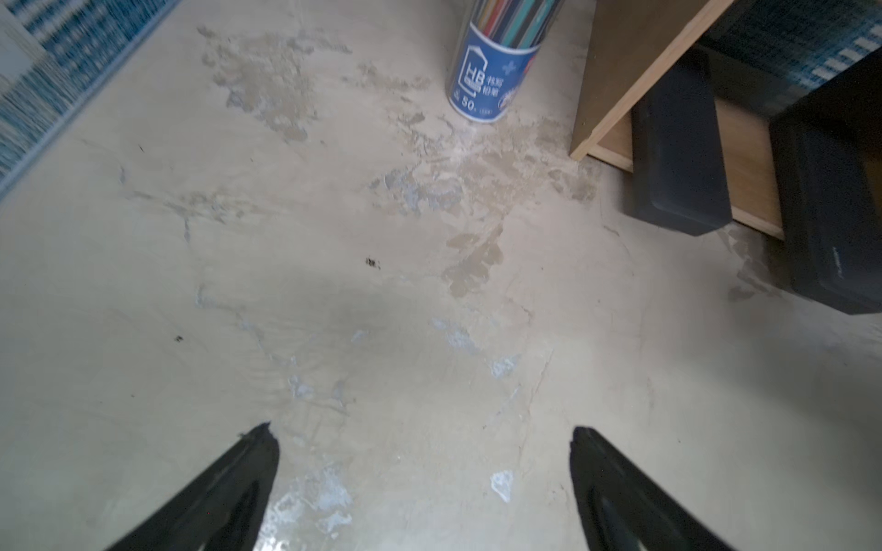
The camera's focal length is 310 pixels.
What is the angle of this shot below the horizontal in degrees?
68°
